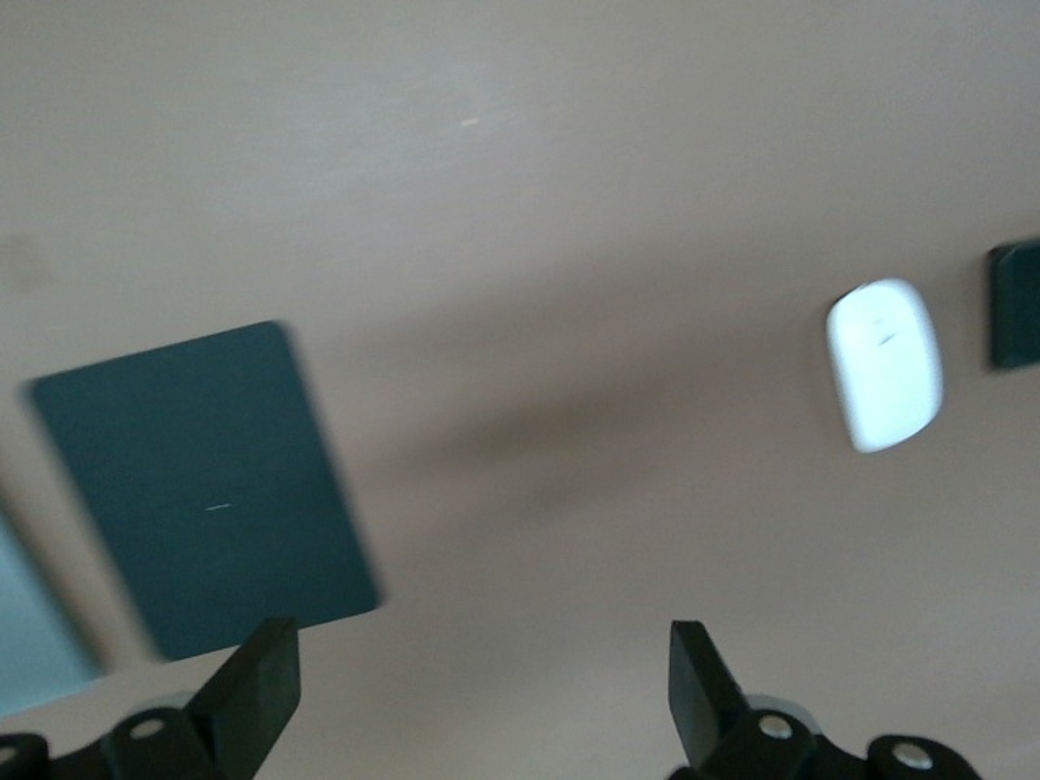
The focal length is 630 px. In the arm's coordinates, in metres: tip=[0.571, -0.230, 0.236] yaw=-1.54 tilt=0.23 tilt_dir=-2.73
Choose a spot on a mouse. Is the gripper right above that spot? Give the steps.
Mouse: pixel (886, 361)
Going straight down, the gripper lands at: (474, 381)
Offset right in the image ≈ 0.263 m
Offset up in the image ≈ 0.006 m
Image right, in the arm's axes = (cos(yaw), sin(yaw)) = (cos(-1.54), sin(-1.54)) = (0.031, -1.000)
Image up, in the arm's axes = (-sin(yaw), cos(yaw)) = (1.000, 0.031)
Move = offset right * image right + offset up * image up = 0.263 * (0.031, -1.000) + 0.006 * (1.000, 0.031) = (0.014, -0.263) m
Goal = tip + move = (0.571, -0.230) + (0.014, -0.263) = (0.585, -0.493) m
Distance to move = sqrt(0.014^2 + (-0.263)^2) = 0.263 m
Lined up (within 0.02 m)? 0.263 >= 0.02, so no
